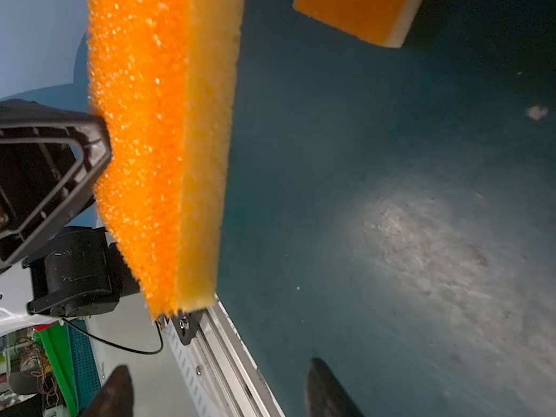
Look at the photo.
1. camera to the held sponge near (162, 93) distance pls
82 mm
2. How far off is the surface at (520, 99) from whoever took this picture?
165 mm
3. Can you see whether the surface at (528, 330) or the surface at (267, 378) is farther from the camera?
The surface at (267, 378)
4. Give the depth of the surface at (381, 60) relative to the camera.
204 mm
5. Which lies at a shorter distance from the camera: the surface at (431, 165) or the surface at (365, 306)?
The surface at (431, 165)
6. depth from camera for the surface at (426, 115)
192 mm
